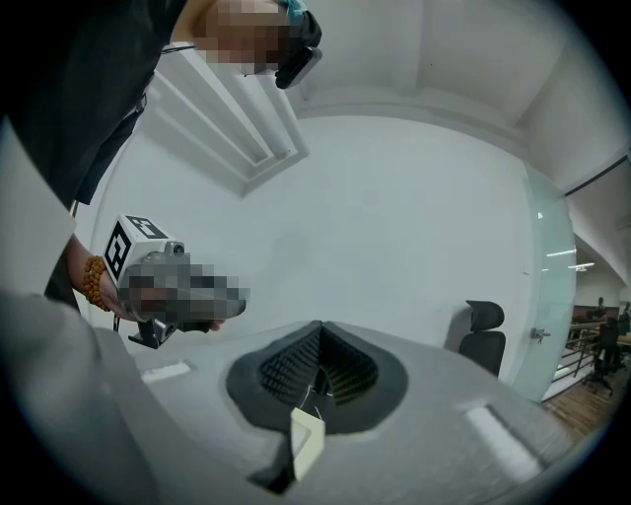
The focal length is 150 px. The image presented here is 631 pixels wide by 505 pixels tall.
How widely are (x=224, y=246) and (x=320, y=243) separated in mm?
852

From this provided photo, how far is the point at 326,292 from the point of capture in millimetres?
891

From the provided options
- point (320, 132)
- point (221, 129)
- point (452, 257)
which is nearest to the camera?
point (452, 257)

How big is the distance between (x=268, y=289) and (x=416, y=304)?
95.1cm

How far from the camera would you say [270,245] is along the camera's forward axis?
1.054 meters

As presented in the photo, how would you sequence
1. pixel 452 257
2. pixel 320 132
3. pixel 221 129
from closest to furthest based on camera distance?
1. pixel 452 257
2. pixel 221 129
3. pixel 320 132

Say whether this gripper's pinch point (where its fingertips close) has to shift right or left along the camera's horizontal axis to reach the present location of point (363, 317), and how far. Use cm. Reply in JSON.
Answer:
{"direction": "right", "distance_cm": 27.1}

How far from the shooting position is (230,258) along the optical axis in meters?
1.123

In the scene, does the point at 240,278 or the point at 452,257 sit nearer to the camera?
the point at 452,257

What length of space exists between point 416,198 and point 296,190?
86.0cm

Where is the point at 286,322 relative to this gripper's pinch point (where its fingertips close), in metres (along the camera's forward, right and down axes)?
(0.805, -0.204, 0.440)

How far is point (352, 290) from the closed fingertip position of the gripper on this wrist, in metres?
0.806

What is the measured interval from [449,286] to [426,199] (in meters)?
0.573

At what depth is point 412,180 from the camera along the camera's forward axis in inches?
35.11

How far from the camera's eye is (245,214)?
1.174 meters

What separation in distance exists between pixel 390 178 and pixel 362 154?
0.991 feet

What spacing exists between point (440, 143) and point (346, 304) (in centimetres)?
147.5

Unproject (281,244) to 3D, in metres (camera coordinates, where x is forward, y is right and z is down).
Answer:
(1.034, -0.260, -0.023)

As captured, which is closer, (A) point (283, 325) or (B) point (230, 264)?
(A) point (283, 325)

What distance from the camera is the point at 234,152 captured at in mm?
1043

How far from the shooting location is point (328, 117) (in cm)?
119.9

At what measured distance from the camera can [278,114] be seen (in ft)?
2.500

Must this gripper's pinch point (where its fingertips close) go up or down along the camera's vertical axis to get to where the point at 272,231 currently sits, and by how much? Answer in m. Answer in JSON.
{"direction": "up", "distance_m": 0.172}

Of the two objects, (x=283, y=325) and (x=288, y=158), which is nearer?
(x=283, y=325)

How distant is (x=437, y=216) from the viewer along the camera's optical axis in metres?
0.809

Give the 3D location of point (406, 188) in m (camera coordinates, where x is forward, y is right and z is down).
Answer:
(0.891, 0.600, -0.397)

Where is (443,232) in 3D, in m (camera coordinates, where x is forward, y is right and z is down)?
(0.781, 0.790, -0.095)
